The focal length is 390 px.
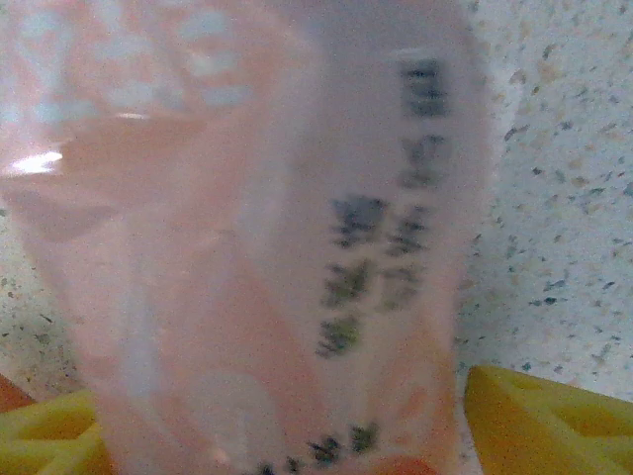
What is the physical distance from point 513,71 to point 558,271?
0.052 meters

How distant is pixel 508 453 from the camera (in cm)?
7.3

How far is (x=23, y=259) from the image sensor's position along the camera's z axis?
0.362ft

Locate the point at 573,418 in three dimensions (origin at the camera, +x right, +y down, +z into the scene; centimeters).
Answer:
(4.7, 3.3, 7.1)

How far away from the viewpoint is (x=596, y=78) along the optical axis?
89 millimetres

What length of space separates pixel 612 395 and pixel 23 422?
141 millimetres

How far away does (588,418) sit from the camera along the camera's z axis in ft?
0.231

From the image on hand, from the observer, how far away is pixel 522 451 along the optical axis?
0.226 ft

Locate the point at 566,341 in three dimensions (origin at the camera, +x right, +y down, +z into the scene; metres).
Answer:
(0.068, 0.028, 0.106)

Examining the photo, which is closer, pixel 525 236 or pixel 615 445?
pixel 615 445

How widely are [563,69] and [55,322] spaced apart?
0.152m

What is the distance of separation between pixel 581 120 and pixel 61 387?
0.539 ft

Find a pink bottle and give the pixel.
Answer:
(247, 246)

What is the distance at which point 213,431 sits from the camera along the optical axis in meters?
0.060

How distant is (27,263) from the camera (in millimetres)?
111

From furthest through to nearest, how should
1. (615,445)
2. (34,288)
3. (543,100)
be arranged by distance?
1. (34,288)
2. (543,100)
3. (615,445)

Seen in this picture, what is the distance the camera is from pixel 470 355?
4.27 inches

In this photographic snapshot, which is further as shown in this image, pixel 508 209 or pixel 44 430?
pixel 508 209
